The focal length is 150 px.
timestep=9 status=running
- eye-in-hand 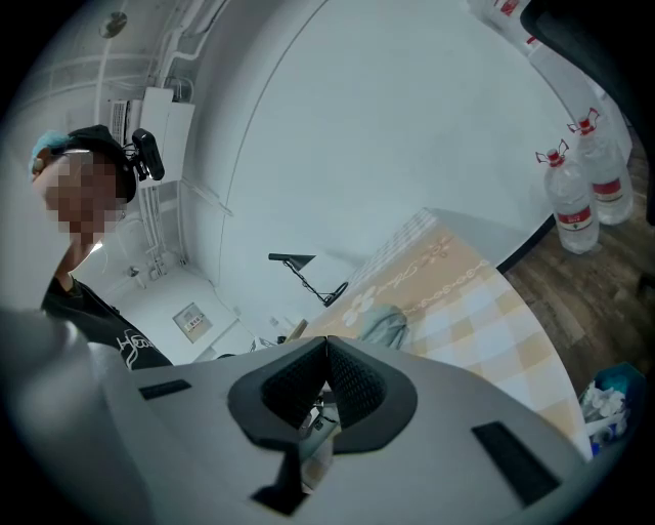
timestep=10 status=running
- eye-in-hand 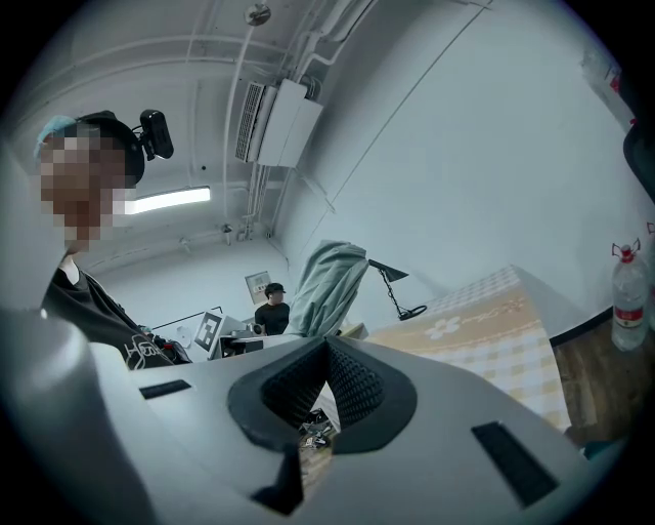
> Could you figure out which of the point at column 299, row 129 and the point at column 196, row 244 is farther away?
the point at column 196, row 244
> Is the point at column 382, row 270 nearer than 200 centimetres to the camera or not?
yes
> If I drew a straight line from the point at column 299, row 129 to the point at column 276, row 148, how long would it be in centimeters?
30 centimetres
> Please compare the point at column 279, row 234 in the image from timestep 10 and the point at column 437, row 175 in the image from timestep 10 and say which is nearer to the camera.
the point at column 437, row 175 in the image from timestep 10
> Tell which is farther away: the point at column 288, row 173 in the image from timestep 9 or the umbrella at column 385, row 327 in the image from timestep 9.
the point at column 288, row 173 in the image from timestep 9
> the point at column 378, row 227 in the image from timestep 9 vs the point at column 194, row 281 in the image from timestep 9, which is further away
the point at column 194, row 281 in the image from timestep 9
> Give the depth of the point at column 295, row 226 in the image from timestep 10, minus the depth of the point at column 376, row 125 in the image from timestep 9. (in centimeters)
168 centimetres
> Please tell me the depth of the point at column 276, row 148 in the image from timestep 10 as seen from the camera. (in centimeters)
138 centimetres
